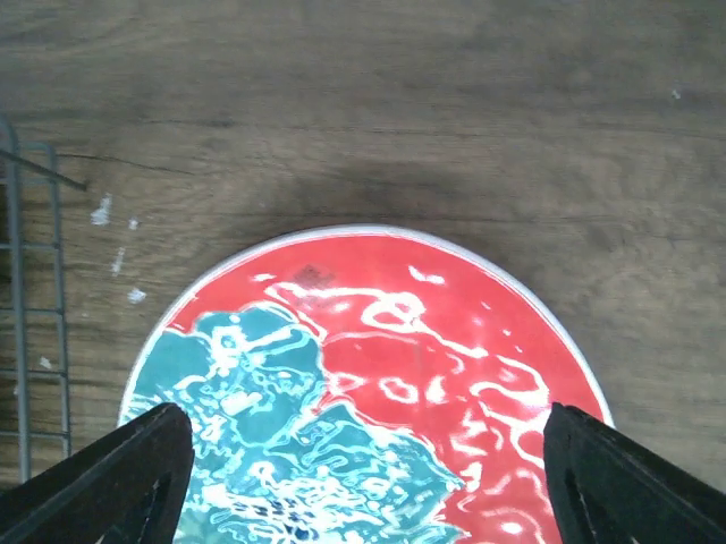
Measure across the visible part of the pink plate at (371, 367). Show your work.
True size ≈ 19.5 cm
Opposite edges: (128, 383), (597, 385)
Size in pixels = √((597 - 128)² + (385 - 383)²) = 469 px
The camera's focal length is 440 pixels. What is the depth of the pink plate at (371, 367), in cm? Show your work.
Depth = focal length · true size / size in pixels = 440 · 19.5 / 469 = 18.3 cm
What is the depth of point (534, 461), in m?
0.19
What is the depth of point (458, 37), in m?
0.20
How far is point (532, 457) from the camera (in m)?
0.19
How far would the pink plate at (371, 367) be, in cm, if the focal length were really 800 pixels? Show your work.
Depth = focal length · true size / size in pixels = 800 · 19.5 / 469 = 33.3 cm
